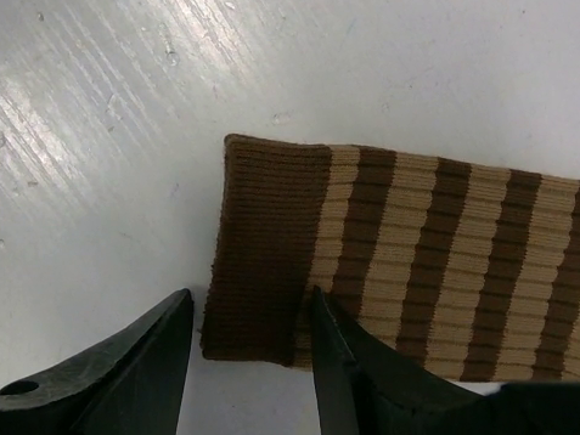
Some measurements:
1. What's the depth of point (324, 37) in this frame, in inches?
5.6 inches
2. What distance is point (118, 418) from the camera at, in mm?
76 millimetres
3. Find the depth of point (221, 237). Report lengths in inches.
5.7 inches
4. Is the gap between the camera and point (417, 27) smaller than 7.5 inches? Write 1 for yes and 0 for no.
1
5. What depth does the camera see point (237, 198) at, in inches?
5.6 inches
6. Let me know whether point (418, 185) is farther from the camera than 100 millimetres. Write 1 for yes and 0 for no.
1
